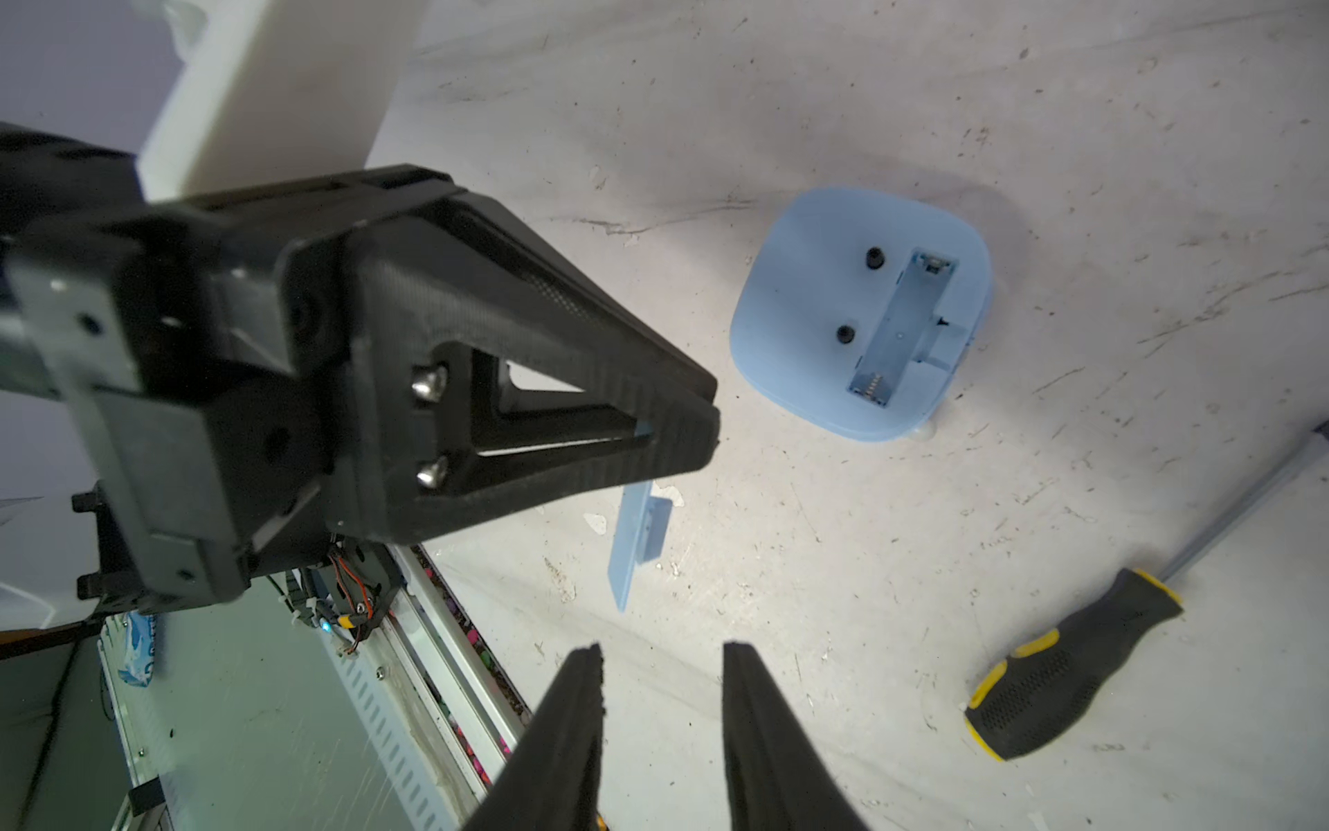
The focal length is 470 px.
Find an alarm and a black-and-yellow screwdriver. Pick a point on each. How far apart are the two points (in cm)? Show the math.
Alarm: pixel (813, 325), depth ≈ 19.7 cm
Black-and-yellow screwdriver: pixel (1070, 662), depth ≈ 16.8 cm
Offset in the image plane ≈ 14.4 cm
Depth offset = 19.7 - 16.8 = 2.9 cm
Distance = sqrt(offset in the image plane^2 + depth offset^2) = sqrt(14.4^2 + 2.9^2) = 14.7 cm
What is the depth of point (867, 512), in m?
0.220
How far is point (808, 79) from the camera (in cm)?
24.0
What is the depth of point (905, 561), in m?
0.211
